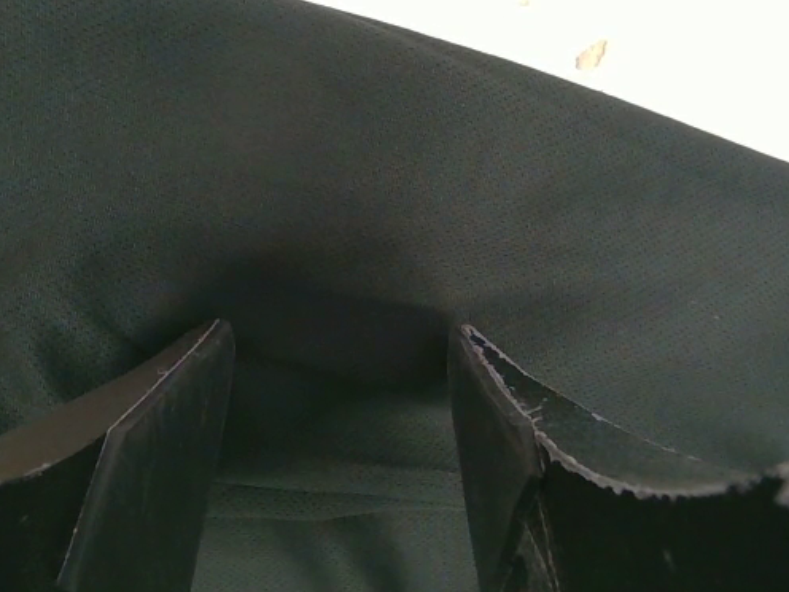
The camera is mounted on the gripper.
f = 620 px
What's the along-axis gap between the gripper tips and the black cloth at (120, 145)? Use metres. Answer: 0.018
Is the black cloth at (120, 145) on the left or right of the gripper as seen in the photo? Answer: left
